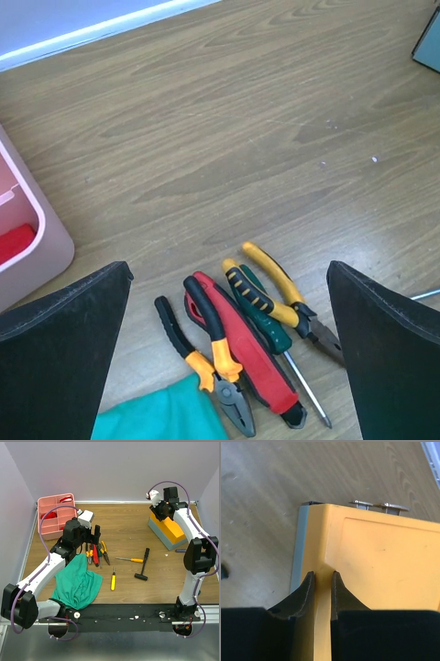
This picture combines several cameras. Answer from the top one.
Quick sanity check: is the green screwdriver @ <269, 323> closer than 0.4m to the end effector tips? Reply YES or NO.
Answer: YES
